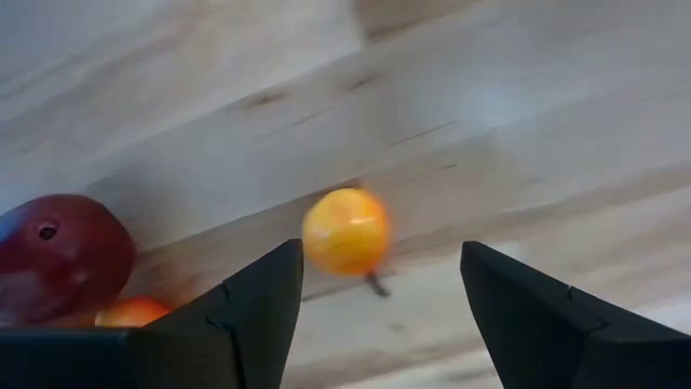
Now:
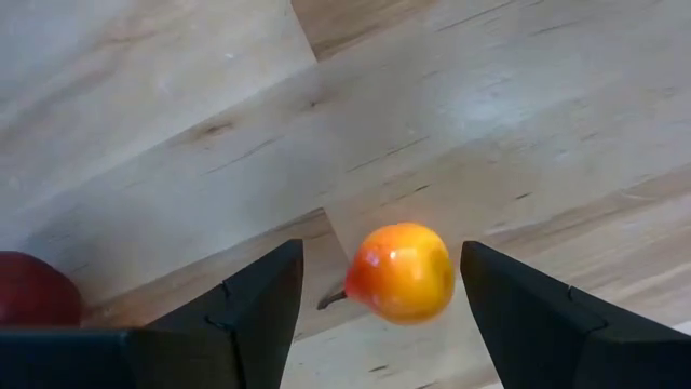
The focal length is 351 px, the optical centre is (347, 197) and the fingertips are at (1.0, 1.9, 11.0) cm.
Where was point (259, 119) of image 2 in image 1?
[308, 94]
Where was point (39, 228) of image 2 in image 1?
[103, 176]
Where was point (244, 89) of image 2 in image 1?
[298, 66]
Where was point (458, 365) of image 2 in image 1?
[461, 327]
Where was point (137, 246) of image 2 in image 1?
[189, 201]
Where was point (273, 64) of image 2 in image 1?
[325, 46]
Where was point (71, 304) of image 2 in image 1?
[125, 252]
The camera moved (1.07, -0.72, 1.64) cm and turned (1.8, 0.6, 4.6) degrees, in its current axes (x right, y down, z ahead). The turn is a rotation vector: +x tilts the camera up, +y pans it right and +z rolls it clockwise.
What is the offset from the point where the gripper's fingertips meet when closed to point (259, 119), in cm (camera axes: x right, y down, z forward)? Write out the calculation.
In image 1: (308, 94)
Lens distortion: small
With the camera's turn undone = (308, 94) rotated by (-1.8, -0.6, -4.6) degrees = (297, 109)
Disparity in x = 297 - 259 = 38 px
Pixels from centre = 297 - 347 = -50 px
Depth = (focal length * move right - pixels from centre * move ahead) / disparity = (351 * 1.07 - (-50) * 1.64) / 38 = (375.57 - (-82)) / 38 = 457.57 / 38 = 12.0 cm
Right of the camera = (x - centre x) * depth / focal length = (259 - 347) * 12.0 / 351 = -3.0 cm
Down from the camera = (y - centre y) * depth / focal length = (119 - 197) * 12.0 / 351 = -2.7 cm
From the fingertips = (right, down, depth) - fingertips = (-3.0, -2.7, 12.0) - (1.0, 1.9, 11.0) = (-4.0, -4.6, 1.0) cm
Between the fingers? no
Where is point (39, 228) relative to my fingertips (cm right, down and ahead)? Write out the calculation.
In image 1: (103, 176)
Lens distortion: small
With the camera's turn undone = (103, 176) rotated by (-1.8, -0.6, -4.6) degrees = (97, 207)
Disparity in x = 97 - 39 = 58 px
Pixels from centre = 97 - 347 = -250 px
Depth = (focal length * move right - pixels from centre * move ahead) / disparity = (351 * 1.07 - (-250) * 1.64) / 58 = (375.57 - (-410)) / 58 = 785.57 / 58 = 13.5 cm
Right of the camera ~ -12.0 cm
Down from the camera ~ 1.2 cm
From the fingertips = (right, down, depth) - fingertips = (-12.0, 1.2, 13.5) - (1.0, 1.9, 11.0) = (-13.0, -0.7, 2.5) cm
Between the fingers? no
